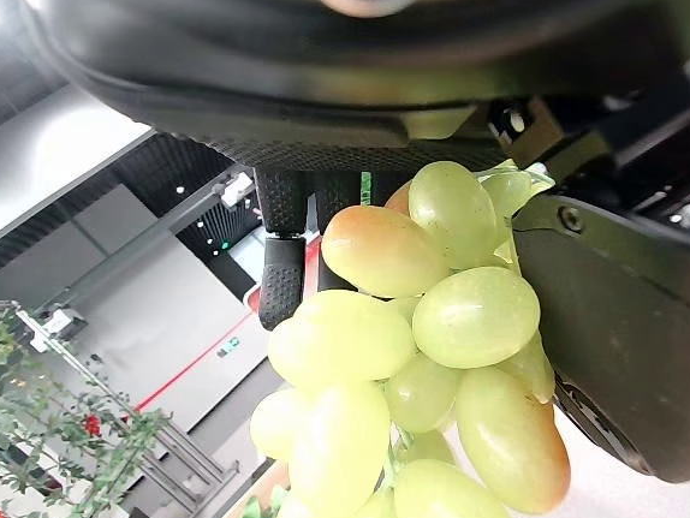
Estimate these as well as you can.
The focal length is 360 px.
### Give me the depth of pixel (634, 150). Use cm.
4.9 centimeters

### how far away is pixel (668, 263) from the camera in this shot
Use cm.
4.6 centimeters

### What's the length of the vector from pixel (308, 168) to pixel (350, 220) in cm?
3.0 centimeters

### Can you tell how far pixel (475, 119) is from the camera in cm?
7.0 centimeters

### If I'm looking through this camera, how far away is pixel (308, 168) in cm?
10.4 centimeters

